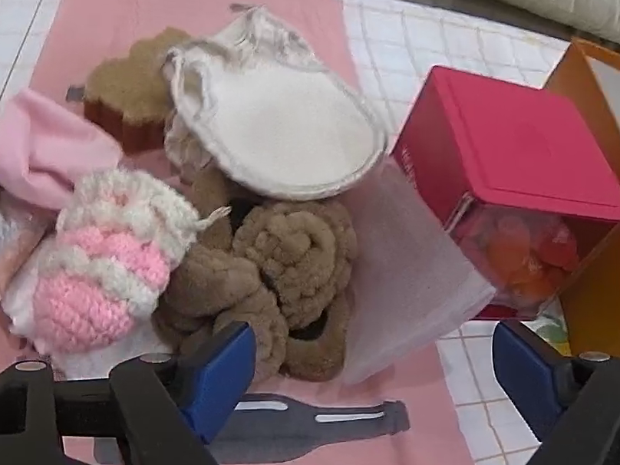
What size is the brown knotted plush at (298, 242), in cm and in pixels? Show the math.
Physical size ≈ 6.5 cm
Edge pixels: (269, 202), (338, 295)
Size in pixels = √((338 − 269)² + (295 − 202)²) = 116 px
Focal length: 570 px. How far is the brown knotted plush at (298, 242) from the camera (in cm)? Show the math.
Distance from the camera = focal length × physical size / size in pixels = 570 × 6.5 / 116 = 31.9 cm
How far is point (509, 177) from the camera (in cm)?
30.3
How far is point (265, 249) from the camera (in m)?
0.292
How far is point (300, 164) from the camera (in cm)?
33.9
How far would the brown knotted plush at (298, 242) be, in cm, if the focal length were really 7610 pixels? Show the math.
Distance from the camera = focal length × physical size / size in pixels = 7610 × 6.5 / 116 = 426.4 cm
